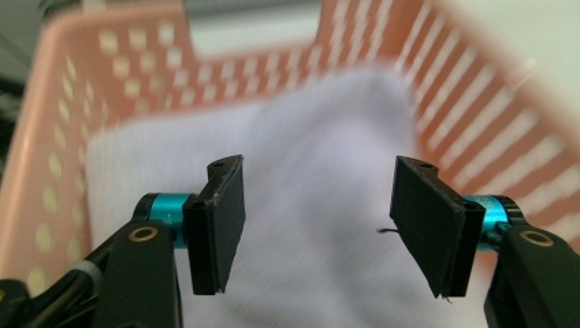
- Tell me the distance from the viewpoint to the point at x=450, y=59. I need it in cm. Format: JSON
- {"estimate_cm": 17.3}
- Has the point at x=491, y=116 got more than 30 centimetres of space between it and the camera? Format: JSON
- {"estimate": false}
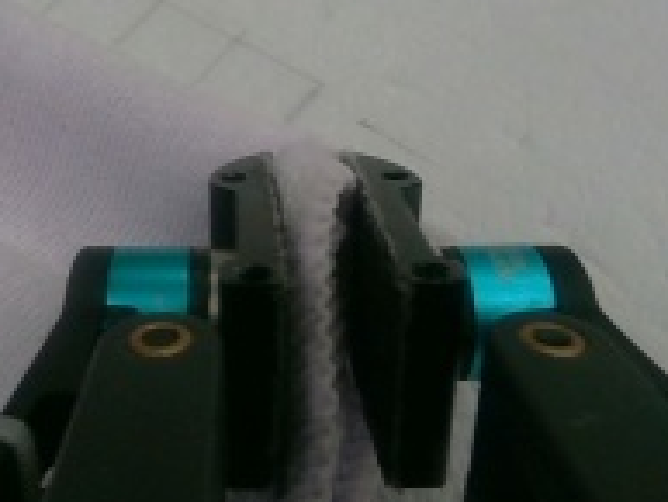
- Tell me the distance from the viewpoint to the point at x=635, y=330. I need it in cm. Format: JSON
- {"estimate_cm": 11.4}
- Has the point at x=313, y=330 got more than 5.7 centimetres of space between it and the camera? Format: JSON
- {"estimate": true}
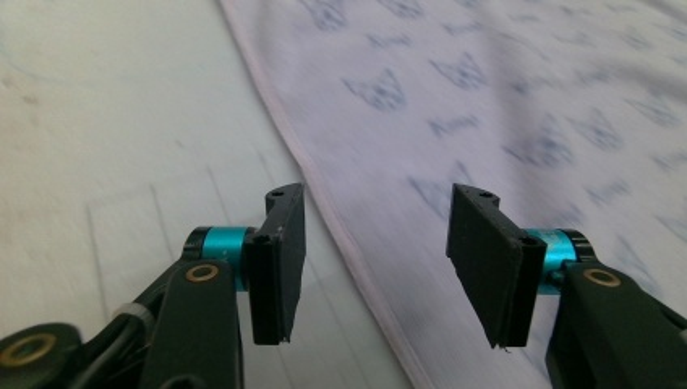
- Tell me the distance from the viewpoint to the point at x=431, y=279. I need it in cm. Format: JSON
- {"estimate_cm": 12.3}
- Has the point at x=371, y=240 got more than 7 centimetres of space between it and the camera? Format: JSON
- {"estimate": true}
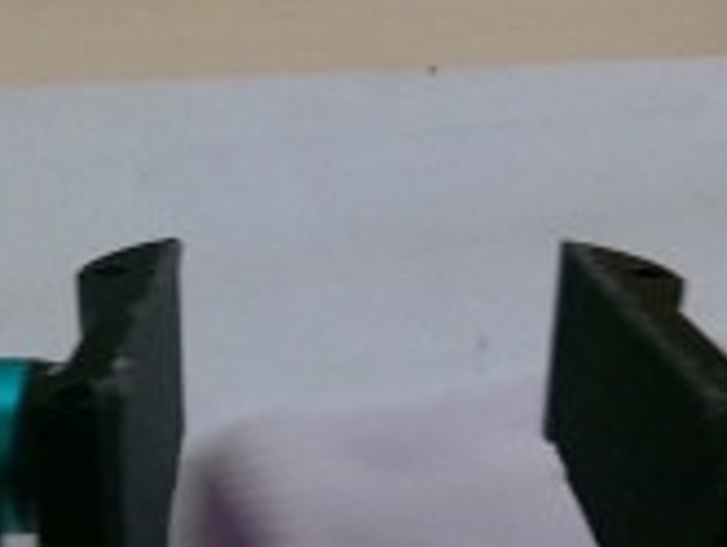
- Tell me the distance from the viewpoint to the point at x=306, y=315. I need it in cm. Format: JSON
- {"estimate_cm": 20.1}
- Has the point at x=279, y=505 got more than 10 centimetres of space between it and the camera? Format: JSON
- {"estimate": true}
